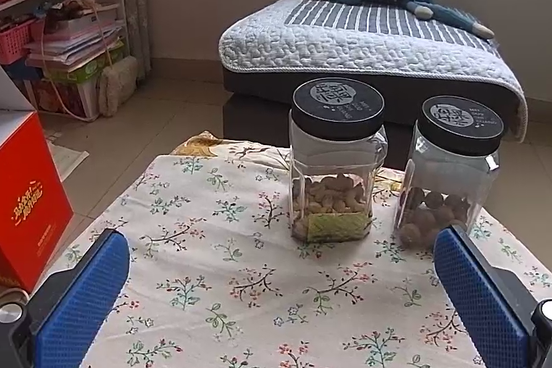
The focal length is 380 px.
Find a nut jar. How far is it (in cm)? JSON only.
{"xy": [336, 115], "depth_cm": 34.7}
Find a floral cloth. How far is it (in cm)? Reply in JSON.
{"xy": [250, 360], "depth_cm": 29.4}
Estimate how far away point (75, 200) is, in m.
0.847
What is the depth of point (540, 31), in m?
1.042
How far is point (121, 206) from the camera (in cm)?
47.1
